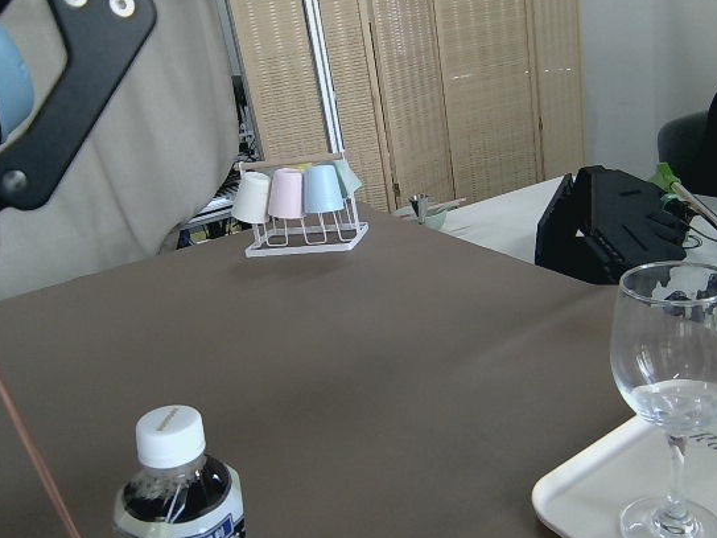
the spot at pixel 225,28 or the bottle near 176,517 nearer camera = the bottle near 176,517
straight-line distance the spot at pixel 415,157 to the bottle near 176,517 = 1.86 m
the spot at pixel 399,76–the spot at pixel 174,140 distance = 0.73 m
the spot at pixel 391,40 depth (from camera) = 1.92 m
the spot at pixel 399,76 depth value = 1.97 m
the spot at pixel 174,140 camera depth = 1.84 m
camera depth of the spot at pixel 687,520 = 0.43 m
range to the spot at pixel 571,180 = 1.13 m
